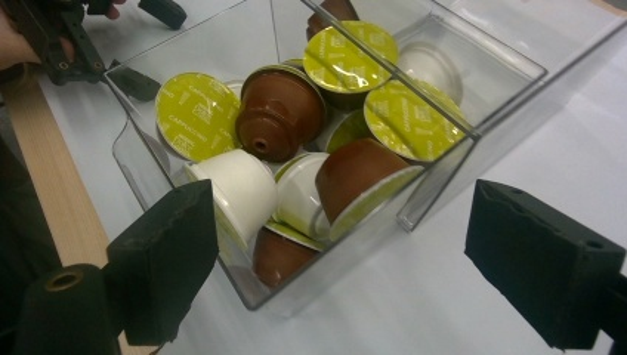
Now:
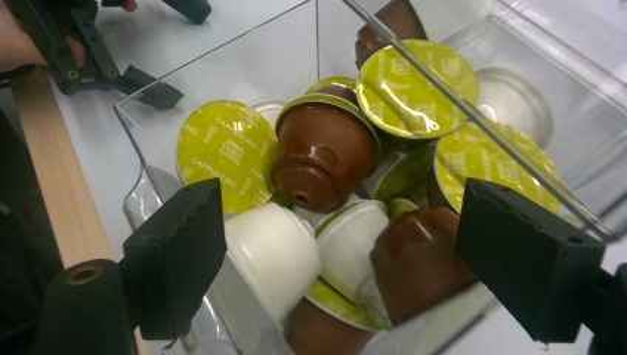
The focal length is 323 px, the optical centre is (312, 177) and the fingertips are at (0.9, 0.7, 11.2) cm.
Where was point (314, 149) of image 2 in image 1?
[269, 102]
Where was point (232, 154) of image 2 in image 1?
[203, 115]
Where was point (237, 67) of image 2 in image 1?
[206, 54]
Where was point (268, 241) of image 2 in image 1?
[234, 175]
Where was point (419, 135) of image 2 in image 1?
[352, 90]
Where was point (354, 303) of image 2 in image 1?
[309, 237]
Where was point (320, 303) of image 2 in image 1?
[279, 231]
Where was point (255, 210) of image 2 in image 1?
[222, 154]
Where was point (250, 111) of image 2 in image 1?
[218, 83]
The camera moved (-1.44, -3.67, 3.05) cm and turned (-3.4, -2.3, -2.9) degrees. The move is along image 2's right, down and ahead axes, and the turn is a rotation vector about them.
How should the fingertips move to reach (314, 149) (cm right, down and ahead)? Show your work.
In image 1: (269, 102)
Lens distortion: small
Without the rotation = (269, 102) rotated by (3.4, 2.3, 2.9) degrees = (286, 80)
Parallax in y = 80 − 149 = -69 px
Pixels from centre = 80 − 177 = -97 px
Depth = (focal length × move down − pixels from centre × move ahead) ÷ parallax = (323 × (-3.67) − (-97) × 3.05) ÷ (-69) = (-1185.41 − (-295.85)) ÷ (-69) = -889.56 ÷ (-69) = 12.9 cm
Right of the camera = (x − centre x) × depth ÷ focal length = (314 − 312) × 12.9 ÷ 323 = 0.1 cm
Down from the camera = (y − centre y) × depth ÷ focal length = (149 − 177) × 12.9 ÷ 323 = -1.1 cm
Offset = (right, down, depth) − fingertips = (0.1, -1.1, 12.9) − (0.9, 0.7, 11.2) = (-0.8, -1.8, 1.7) cm
Between the fingers? no
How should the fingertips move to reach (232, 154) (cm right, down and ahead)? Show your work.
In image 1: (203, 115)
Lens distortion: small
Without the rotation = (203, 115) rotated by (3.4, 2.3, 2.9) degrees = (220, 91)
Parallax in y = 91 − 154 = -63 px
Pixels from centre = 91 − 177 = -86 px
Depth = (focal length × move down − pixels from centre × move ahead) ÷ parallax = (323 × (-3.67) − (-86) × 3.05) ÷ (-63) = (-1185.41 − (-262.3)) ÷ (-63) = -923.11 ÷ (-63) = 14.7 cm
Right of the camera = (x − centre x) × depth ÷ focal length = (232 − 312) × 14.7 ÷ 323 = -3.6 cm
Down from the camera = (y − centre y) × depth ÷ focal length = (154 − 177) × 14.7 ÷ 323 = -1.0 cm
Offset = (right, down, depth) − fingertips = (-3.6, -1.0, 14.7) − (0.9, 0.7, 11.2) = (-4.5, -1.7, 3.5) cm
Between the fingers? no
